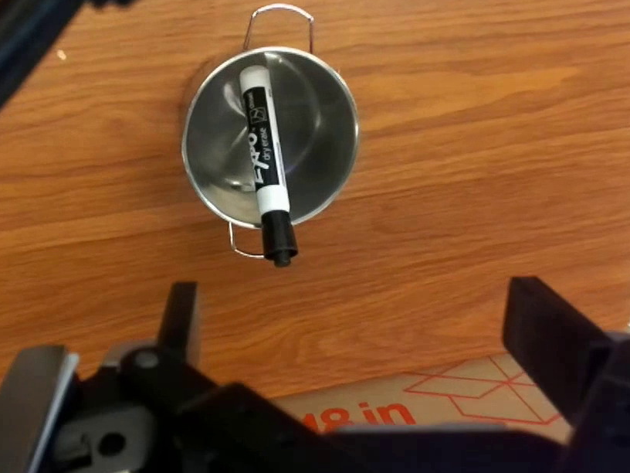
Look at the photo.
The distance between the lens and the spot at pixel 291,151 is 37.2 cm.
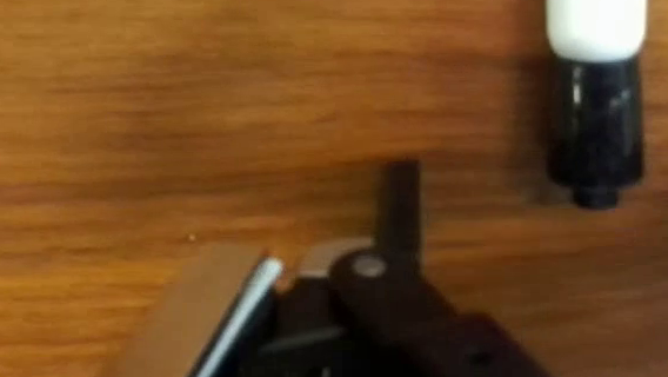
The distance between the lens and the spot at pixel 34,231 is 19.5 cm.
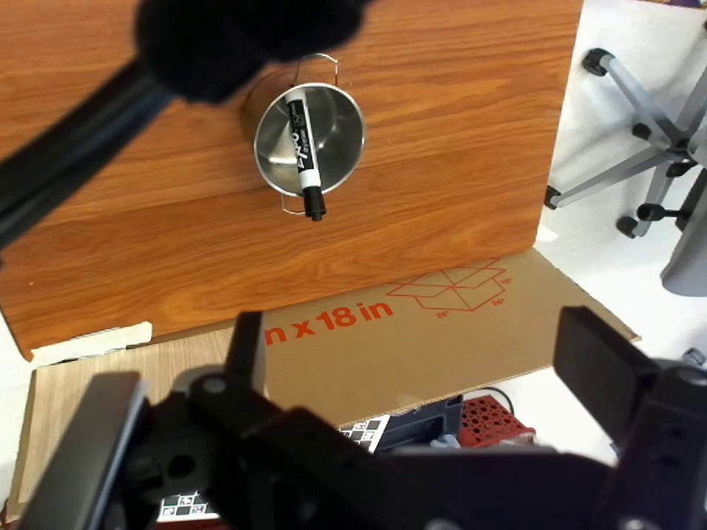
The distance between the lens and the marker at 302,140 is 46.7 cm.
